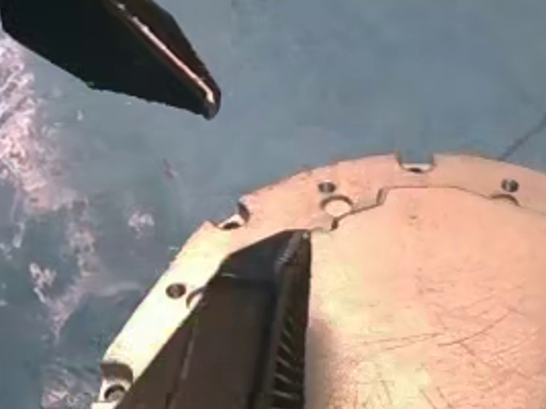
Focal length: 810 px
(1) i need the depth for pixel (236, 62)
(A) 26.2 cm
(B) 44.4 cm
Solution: A
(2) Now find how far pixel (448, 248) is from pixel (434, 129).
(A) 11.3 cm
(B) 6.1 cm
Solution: A
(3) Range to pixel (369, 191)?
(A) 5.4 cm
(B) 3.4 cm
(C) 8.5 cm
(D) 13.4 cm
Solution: D
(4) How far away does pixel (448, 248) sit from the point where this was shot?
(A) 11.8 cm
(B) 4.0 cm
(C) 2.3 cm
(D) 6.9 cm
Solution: A
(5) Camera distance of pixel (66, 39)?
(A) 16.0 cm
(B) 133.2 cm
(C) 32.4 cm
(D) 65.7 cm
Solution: A
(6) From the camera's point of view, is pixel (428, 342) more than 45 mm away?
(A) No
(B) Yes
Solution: B
